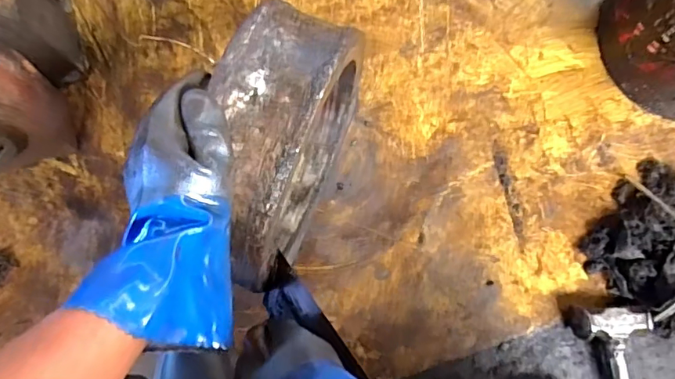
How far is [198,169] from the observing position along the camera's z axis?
1.211ft

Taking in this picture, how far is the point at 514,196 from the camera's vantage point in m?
0.705

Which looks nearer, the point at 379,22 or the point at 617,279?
the point at 617,279

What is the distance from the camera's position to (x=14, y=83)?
1.851 ft

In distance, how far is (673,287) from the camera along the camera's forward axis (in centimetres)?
62.5

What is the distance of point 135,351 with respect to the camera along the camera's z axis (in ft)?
1.060

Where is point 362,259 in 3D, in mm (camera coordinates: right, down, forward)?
(35, 99, 689)

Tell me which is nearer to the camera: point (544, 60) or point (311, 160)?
point (311, 160)

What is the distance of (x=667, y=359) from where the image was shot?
2.209 feet

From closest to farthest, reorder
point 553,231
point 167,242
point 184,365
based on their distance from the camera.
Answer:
point 167,242 → point 184,365 → point 553,231

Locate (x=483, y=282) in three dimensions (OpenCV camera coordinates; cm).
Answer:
(20.7, 13.1, 68.4)

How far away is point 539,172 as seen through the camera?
71.2 cm

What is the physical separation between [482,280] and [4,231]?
68.4 cm

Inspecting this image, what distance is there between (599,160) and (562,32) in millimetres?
212

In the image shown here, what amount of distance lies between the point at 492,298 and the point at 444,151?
0.221 m

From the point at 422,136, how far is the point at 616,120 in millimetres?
297

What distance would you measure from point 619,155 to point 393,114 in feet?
1.123

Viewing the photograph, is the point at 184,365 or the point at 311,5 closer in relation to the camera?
the point at 184,365

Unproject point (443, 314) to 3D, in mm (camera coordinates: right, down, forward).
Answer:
(149, 175, 681)

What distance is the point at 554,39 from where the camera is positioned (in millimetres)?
749

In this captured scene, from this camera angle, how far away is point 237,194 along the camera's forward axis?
406 millimetres

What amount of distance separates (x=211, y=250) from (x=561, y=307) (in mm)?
538

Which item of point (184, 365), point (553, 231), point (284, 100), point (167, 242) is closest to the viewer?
point (167, 242)
